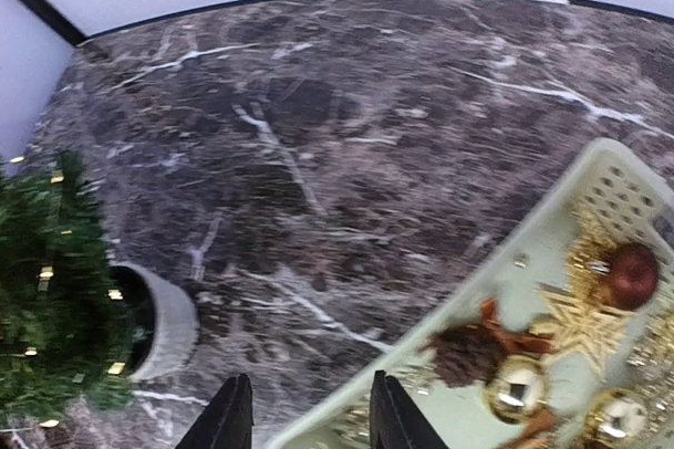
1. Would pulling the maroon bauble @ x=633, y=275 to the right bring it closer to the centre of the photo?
no
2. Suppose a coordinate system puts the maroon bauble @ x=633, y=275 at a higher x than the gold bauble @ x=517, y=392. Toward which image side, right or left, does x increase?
right
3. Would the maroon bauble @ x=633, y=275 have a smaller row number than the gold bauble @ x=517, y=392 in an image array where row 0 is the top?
yes
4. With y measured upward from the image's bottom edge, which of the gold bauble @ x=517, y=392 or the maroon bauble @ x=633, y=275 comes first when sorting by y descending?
the maroon bauble
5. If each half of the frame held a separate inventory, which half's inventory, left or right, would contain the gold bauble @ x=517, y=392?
right
